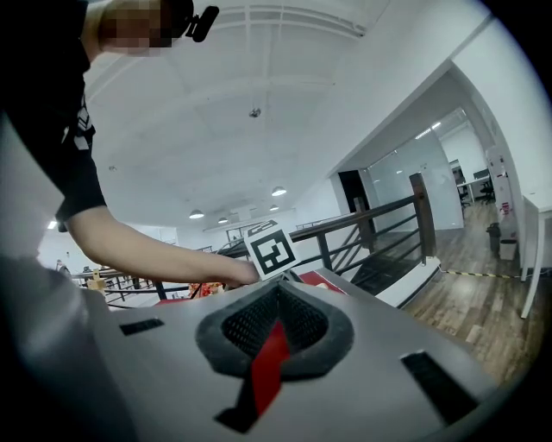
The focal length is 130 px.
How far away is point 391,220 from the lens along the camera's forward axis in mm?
3541

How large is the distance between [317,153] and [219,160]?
313.7 centimetres

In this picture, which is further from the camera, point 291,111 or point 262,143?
point 262,143

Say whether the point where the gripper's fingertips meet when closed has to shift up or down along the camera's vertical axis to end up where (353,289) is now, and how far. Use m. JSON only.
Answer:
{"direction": "down", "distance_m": 0.251}

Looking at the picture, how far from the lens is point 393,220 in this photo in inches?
135.54

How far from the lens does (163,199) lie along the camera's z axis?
4526mm

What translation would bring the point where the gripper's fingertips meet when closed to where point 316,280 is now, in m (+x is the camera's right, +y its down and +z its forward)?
(0.229, 0.306, 0.588)

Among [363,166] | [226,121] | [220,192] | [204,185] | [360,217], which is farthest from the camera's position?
[220,192]

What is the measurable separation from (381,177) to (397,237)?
206.7 cm

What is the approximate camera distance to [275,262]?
0.622 ft

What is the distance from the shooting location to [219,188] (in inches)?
222.04

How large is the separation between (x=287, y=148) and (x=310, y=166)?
1052 millimetres

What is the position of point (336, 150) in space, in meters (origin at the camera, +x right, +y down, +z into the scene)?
(1.395, -1.587, 2.720)

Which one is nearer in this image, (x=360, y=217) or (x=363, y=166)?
(x=360, y=217)

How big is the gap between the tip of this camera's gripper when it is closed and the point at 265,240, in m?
0.09

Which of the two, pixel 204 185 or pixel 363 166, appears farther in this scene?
pixel 204 185

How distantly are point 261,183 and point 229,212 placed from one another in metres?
2.59

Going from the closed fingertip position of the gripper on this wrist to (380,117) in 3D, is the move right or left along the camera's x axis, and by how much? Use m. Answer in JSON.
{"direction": "right", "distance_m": 1.566}

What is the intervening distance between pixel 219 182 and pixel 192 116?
3.22 metres

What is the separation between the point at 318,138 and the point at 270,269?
4.01 meters

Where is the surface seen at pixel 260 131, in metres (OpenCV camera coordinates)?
(-0.489, -2.406, 3.230)

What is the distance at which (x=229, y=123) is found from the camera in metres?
2.68

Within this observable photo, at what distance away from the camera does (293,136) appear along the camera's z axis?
12.373 ft

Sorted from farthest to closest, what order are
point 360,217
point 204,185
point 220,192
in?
point 220,192
point 204,185
point 360,217

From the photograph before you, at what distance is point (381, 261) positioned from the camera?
2139 mm

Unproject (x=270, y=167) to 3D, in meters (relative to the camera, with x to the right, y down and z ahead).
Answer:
(-0.304, -2.119, 5.303)

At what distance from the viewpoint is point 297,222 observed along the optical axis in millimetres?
8325
